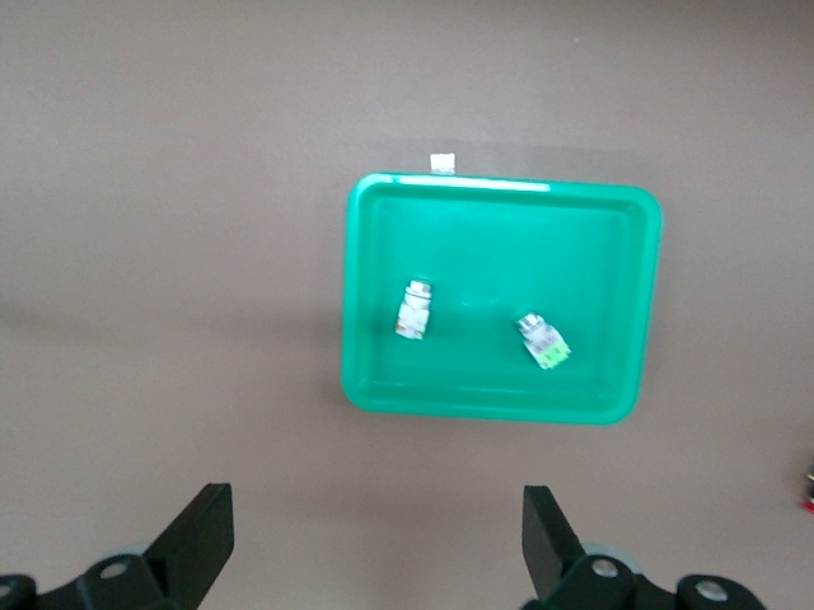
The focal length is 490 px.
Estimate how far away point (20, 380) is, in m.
0.592
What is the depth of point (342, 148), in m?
0.536
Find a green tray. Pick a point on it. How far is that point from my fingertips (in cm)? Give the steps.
Where the fingertips would meet: pixel (380, 496), depth ~ 16.4 cm
Green tray: pixel (509, 243), depth ~ 55.1 cm
Ahead = object depth - fingertip depth = 55.1 - 16.4 = 38.7 cm
Right of the fingertips ~ 12.0 cm
Down from the fingertips ~ -13.7 cm
Straight-line distance = sqrt(ahead**2 + right**2 + down**2) = sqrt(38.7**2 + 12.0**2 + (-13.7)**2) = 42.8 cm
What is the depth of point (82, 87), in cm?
53.1
